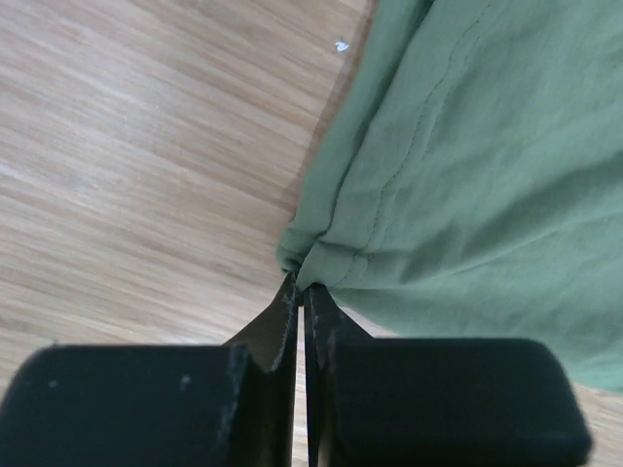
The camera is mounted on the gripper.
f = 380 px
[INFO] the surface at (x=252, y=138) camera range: 127 mm
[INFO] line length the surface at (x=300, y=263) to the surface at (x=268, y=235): 16 mm
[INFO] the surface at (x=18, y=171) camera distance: 125 mm
